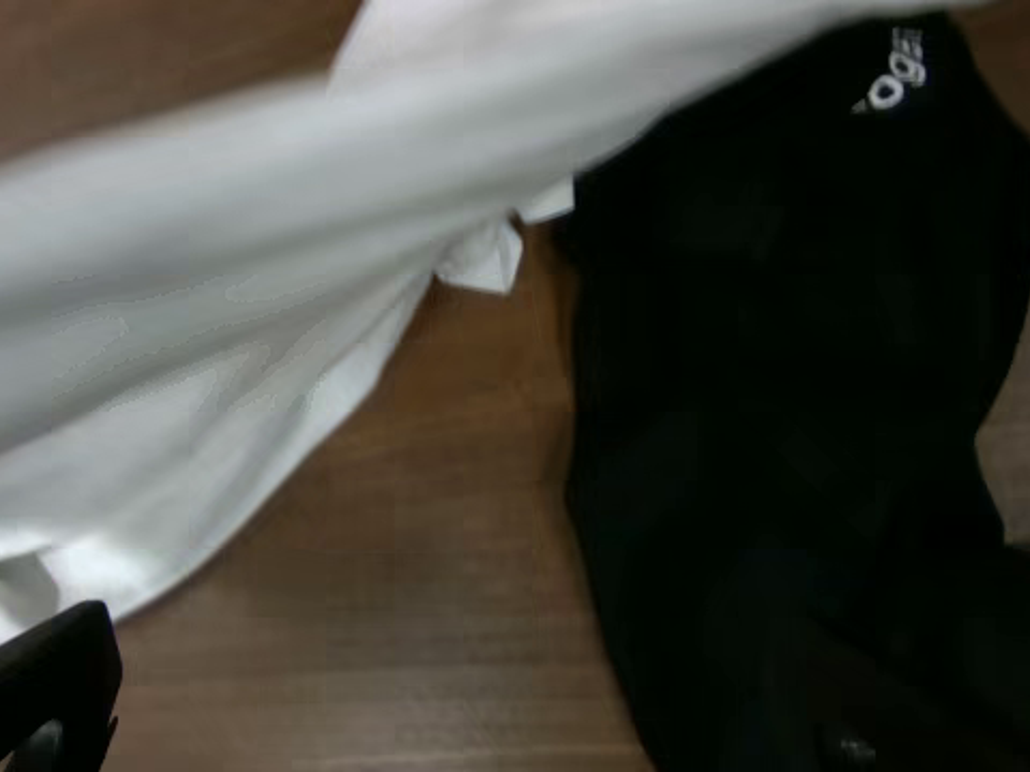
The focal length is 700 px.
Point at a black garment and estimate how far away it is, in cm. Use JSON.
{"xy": [799, 239], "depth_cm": 20.5}
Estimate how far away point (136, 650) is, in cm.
30.5
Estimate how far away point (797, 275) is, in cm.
20.6
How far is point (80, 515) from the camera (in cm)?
29.4
